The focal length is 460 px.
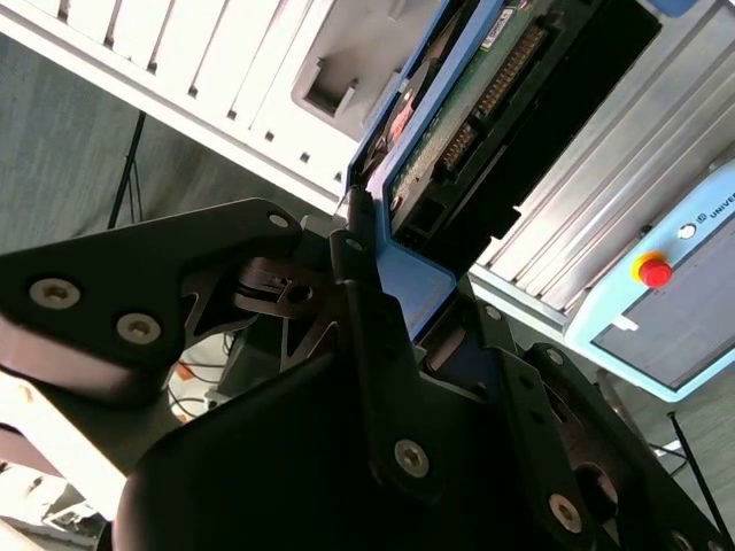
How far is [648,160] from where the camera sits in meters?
0.456

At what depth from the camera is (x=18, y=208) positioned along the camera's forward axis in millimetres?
1368

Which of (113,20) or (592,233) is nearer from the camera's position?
(113,20)

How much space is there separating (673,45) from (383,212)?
41.2 centimetres

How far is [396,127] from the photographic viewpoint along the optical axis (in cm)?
20.0

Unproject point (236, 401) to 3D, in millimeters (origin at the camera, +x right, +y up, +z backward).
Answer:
(-20, -20, -71)

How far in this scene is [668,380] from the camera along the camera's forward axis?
0.566 metres

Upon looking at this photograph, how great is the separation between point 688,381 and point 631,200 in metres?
0.265

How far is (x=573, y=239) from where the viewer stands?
0.503 metres

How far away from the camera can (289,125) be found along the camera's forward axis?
1.448 ft

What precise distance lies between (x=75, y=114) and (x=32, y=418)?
1440 millimetres

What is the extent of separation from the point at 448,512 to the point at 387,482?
0.013 metres

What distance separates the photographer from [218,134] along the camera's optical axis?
1.463 feet

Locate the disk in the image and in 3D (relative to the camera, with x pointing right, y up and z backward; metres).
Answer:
[482,103], at (0.030, 0.044, -0.118)

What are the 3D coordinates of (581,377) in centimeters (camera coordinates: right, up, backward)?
(5.8, -2.8, -12.1)

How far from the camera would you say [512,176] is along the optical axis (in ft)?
0.403

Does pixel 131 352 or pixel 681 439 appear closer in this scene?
pixel 131 352

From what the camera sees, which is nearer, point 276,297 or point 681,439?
point 276,297
